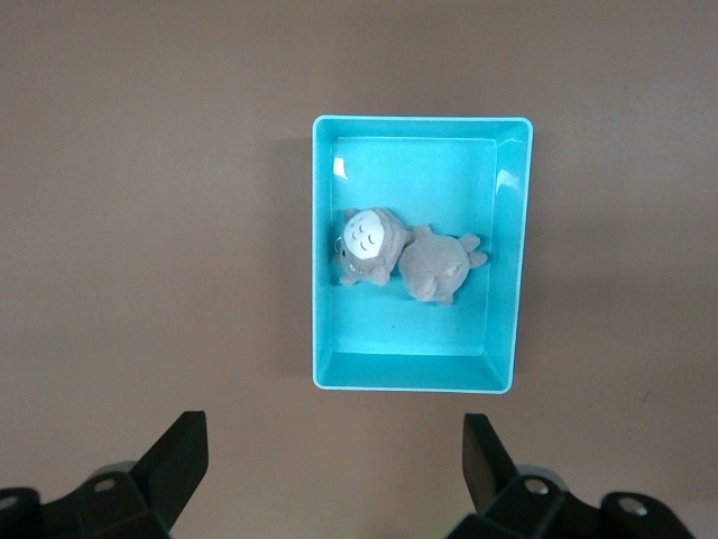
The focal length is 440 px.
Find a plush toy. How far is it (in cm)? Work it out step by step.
Pixel: (434, 264)
Edge pixels: (400, 258), (468, 272)
Span in the image = sqrt((468 - 400)^2 + (272 - 258)^2) = 69 px
True span: about 8.7 cm
Distance = focal length * true span / span in the image = 440 * 8.7 / 69 = 55.5 cm
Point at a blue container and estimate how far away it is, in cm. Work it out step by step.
Pixel: (452, 174)
Edge pixels: (419, 390), (423, 118)
Span in the image = sqrt((423 - 419)^2 + (390 - 118)^2) = 272 px
True span: about 32.5 cm
Distance = focal length * true span / span in the image = 440 * 32.5 / 272 = 52.6 cm
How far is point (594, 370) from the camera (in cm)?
62.4
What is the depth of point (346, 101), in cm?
56.9
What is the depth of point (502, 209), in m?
0.557
